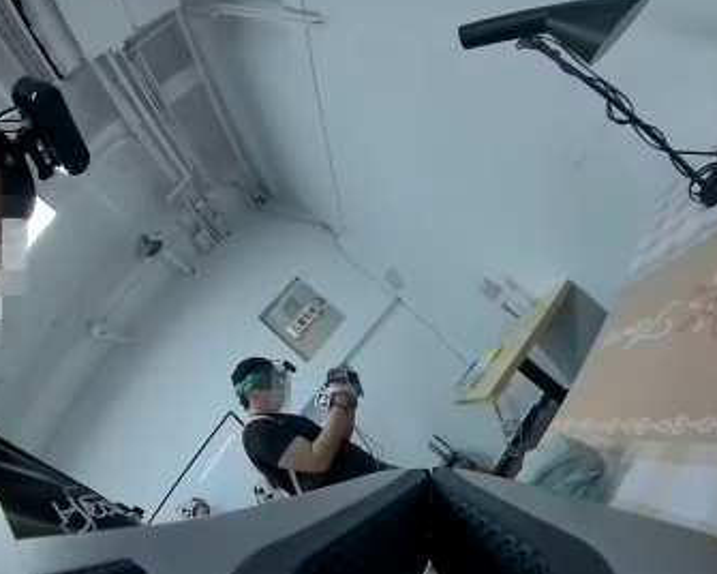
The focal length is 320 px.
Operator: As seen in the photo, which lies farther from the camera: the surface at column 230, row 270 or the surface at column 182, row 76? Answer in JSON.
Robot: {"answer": "surface at column 230, row 270"}
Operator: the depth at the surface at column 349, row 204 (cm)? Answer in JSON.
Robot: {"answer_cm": 217}
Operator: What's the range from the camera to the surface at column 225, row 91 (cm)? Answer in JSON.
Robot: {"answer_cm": 205}
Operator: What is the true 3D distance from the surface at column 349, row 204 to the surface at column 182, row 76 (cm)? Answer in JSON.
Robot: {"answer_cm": 141}
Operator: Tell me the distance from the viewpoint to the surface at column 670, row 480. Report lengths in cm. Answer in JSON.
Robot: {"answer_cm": 15}
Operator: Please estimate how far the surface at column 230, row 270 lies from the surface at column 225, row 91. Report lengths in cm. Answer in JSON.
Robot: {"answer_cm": 143}
